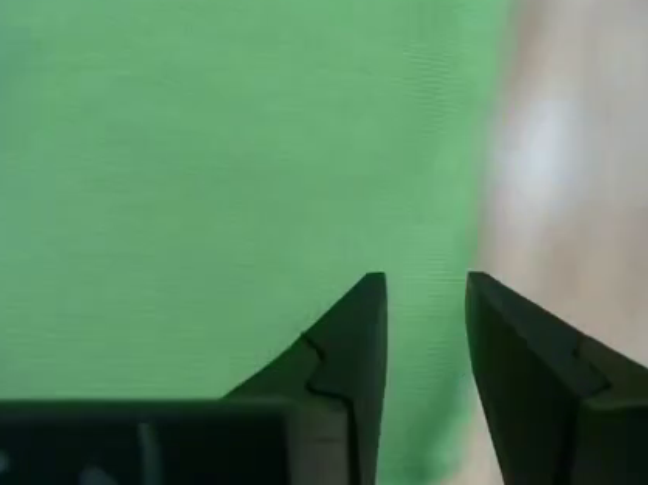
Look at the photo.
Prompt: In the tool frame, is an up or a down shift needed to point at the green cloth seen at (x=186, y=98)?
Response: Up.

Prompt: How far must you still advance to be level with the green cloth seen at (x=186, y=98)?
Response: 4.7cm.

